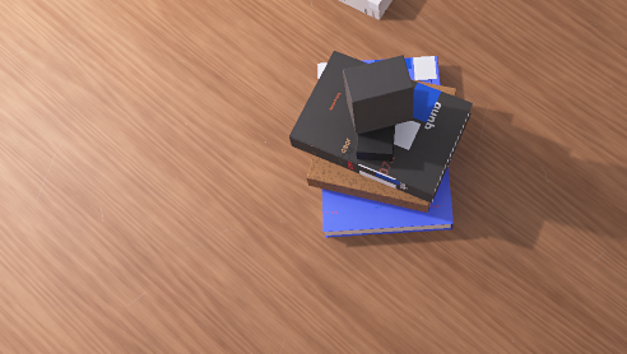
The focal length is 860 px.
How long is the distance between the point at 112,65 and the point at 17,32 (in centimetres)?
14.3

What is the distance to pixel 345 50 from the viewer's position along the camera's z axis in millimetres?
1104

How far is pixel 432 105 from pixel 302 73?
0.651ft

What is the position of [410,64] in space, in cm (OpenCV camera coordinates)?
(12.1, -14.0, 106.2)

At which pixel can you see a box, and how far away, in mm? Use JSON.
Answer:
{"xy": [379, 94], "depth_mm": 872}

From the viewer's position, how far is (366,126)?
934mm

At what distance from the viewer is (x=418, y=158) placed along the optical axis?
3.140 ft

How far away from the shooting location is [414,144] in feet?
3.161

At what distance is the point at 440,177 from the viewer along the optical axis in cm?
96.8

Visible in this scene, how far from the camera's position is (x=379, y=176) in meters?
0.966

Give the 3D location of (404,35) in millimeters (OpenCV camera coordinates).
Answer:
(118, -184, 1104)

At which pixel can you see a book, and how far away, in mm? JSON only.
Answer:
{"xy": [412, 139], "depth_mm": 966}

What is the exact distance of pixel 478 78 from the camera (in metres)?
1.072

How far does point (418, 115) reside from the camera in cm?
97.6

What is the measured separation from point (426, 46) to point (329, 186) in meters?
0.238
